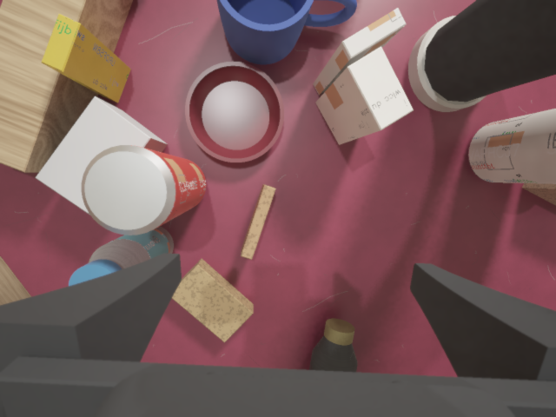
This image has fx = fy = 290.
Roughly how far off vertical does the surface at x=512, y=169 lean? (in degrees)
0
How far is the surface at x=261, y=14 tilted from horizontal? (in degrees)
0
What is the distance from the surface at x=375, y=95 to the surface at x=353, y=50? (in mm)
35
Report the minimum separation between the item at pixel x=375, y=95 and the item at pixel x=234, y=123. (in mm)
36
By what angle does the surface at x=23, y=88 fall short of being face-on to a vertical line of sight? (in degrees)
0
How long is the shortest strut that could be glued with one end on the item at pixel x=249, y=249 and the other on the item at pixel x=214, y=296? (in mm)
37
